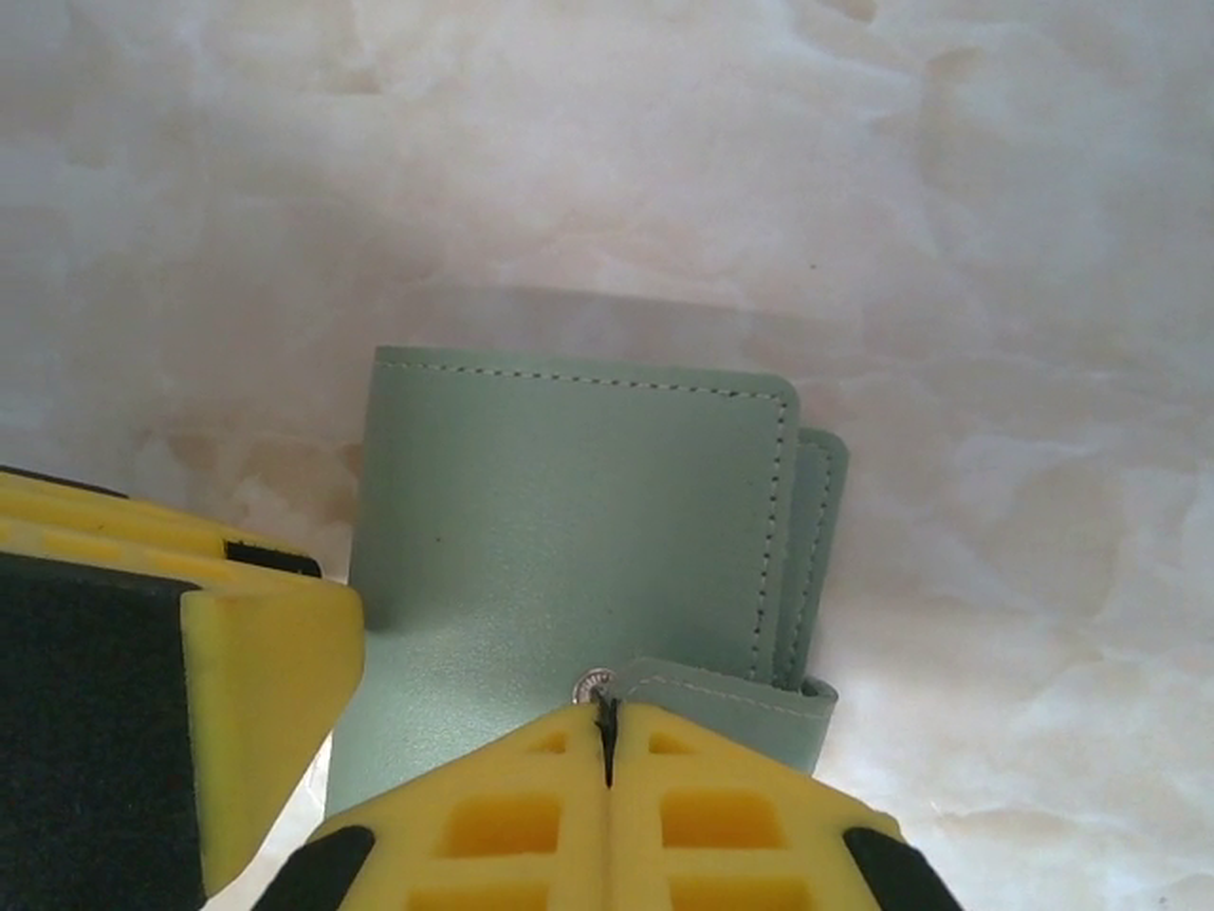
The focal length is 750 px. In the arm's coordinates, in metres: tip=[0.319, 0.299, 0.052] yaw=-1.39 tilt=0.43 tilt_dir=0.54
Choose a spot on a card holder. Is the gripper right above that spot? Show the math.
Card holder: at (571, 517)
Going straight down, the gripper lands at: (632, 688)
Offset right in the image ~ -0.011 m
Offset up in the image ~ 0.025 m
Image right, in the arm's axes = (cos(yaw), sin(yaw)) = (cos(-1.39), sin(-1.39)) = (0.180, -0.984)
Image up, in the arm's axes = (-sin(yaw), cos(yaw)) = (0.984, 0.180)
Move = offset right * image right + offset up * image up = -0.011 * (0.180, -0.984) + 0.025 * (0.984, 0.180) = (0.023, 0.015) m
Target = tip + move = (0.319, 0.299) + (0.023, 0.015) = (0.342, 0.314) m
Length of the move = sqrt(0.023**2 + 0.015**2) = 0.027 m
Lined up (within 0.02 m)? 0.027 >= 0.02, so no
